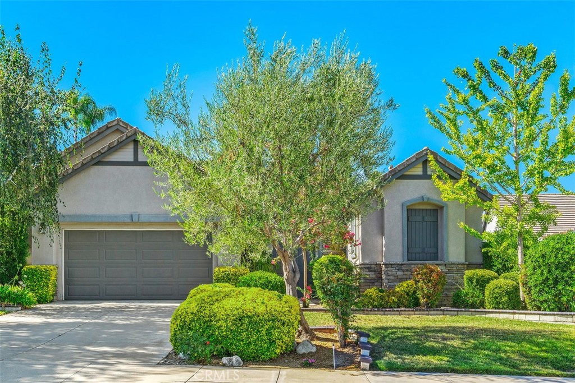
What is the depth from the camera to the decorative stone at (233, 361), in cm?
809.4
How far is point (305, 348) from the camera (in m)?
8.85
